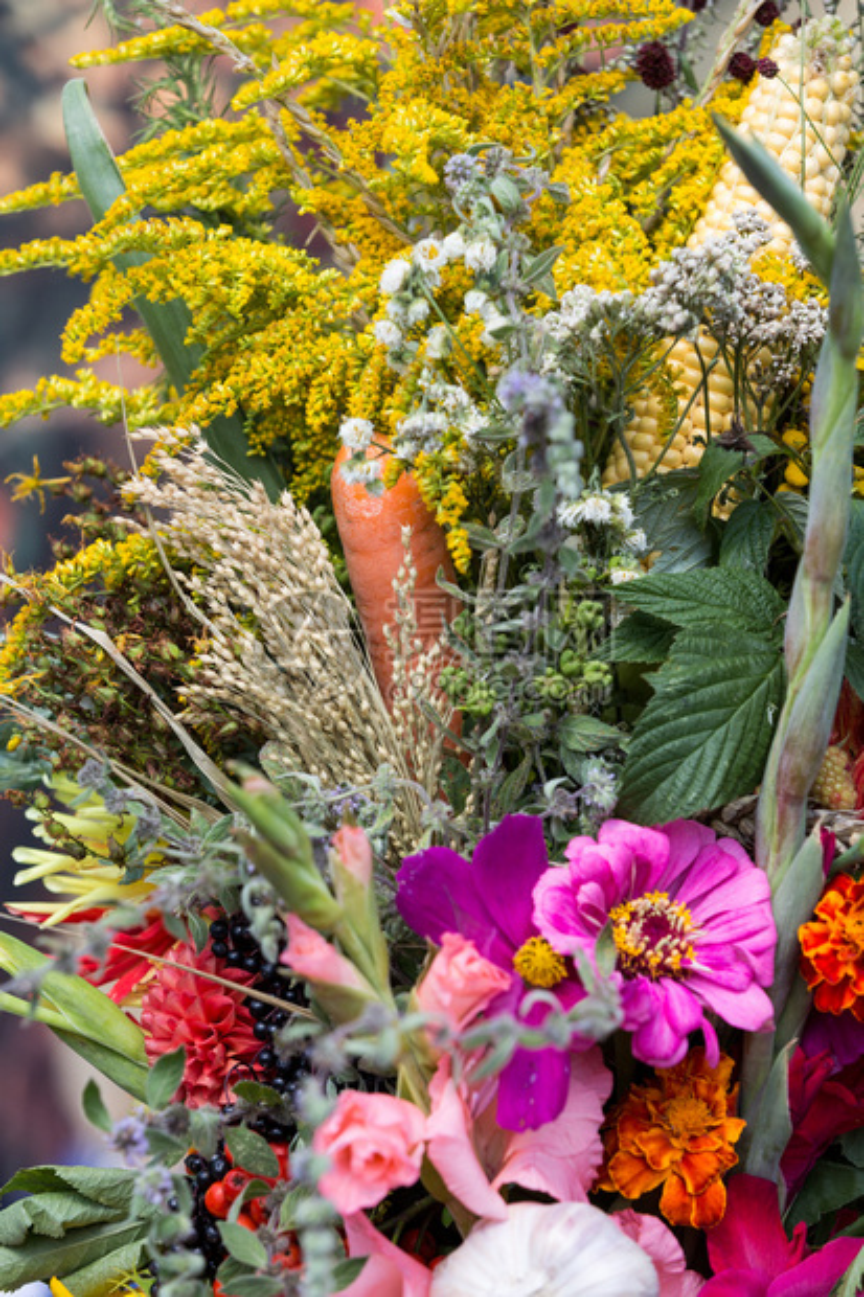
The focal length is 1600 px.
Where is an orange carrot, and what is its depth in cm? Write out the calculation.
Position in the image: (388, 559)
Edges: (369, 452), (388, 701)
Size in the image = √((388 − 369)² + (701 − 452)²) = 250 px
Physical size ≈ 8.6 cm
Distance = focal length × physical size ÷ size in the image = 1600 × 8.6 ÷ 250 = 55.0 cm
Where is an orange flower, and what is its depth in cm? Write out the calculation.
Position in the image: (676, 1141)
Edges: (666, 1218), (699, 1049)
Size in the image = √((699 − 666)² + (1218 − 1049)²) = 172 px
Physical size ≈ 4.5 cm
Distance = focal length × physical size ÷ size in the image = 1600 × 4.5 ÷ 172 = 41.9 cm
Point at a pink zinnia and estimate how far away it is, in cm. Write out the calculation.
Position in the image: (668, 929)
Edges: (578, 837), (762, 1030)
Size in the image = √((762 − 578)² + (1030 − 837)²) = 267 px
Physical size ≈ 6.8 cm
Distance = focal length × physical size ÷ size in the image = 1600 × 6.8 ÷ 267 = 40.7 cm
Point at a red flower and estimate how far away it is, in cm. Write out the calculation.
Position in the image: (199, 1024)
Edges: (180, 944), (218, 1105)
Size in the image = √((218 − 180)² + (1105 − 944)²) = 165 px
Physical size ≈ 5.0 cm
Distance = focal length × physical size ÷ size in the image = 1600 × 5.0 ÷ 165 = 48.5 cm
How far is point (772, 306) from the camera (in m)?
0.504
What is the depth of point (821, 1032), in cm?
43.8
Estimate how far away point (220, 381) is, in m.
0.578
